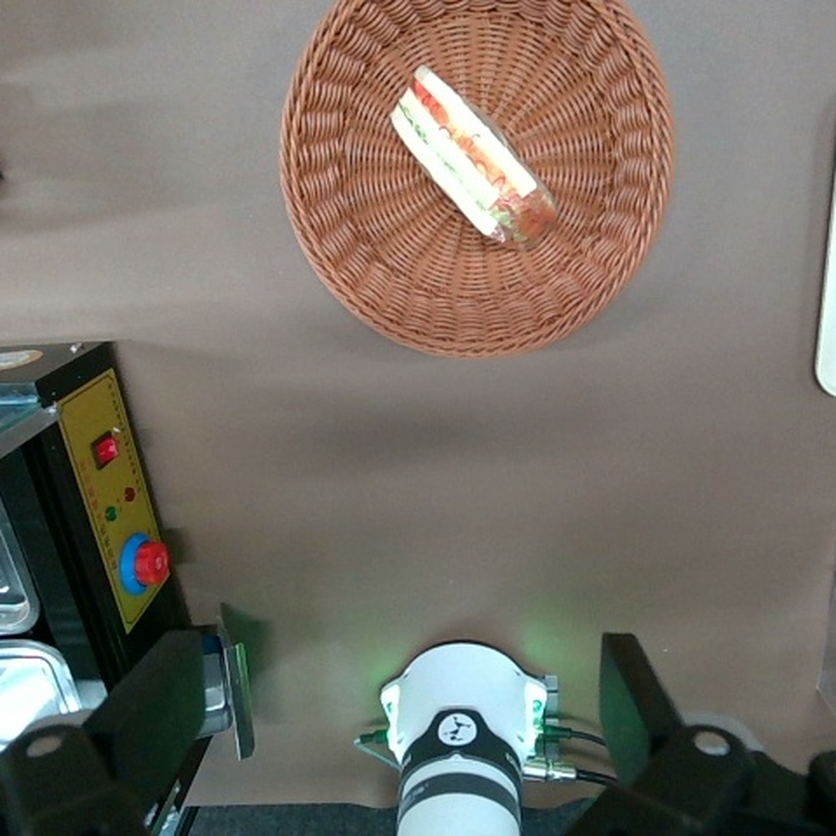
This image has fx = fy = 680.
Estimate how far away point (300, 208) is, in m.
0.517
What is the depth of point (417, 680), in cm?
71.4
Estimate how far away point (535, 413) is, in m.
0.638
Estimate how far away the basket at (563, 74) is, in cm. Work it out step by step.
True span: about 28.9 cm
Opposite edges: (283, 178), (669, 178)
Apparent span = 669 - 283 = 386 px
Distance = focal length * true span / apparent span = 680 * 28.9 / 386 = 50.9 cm
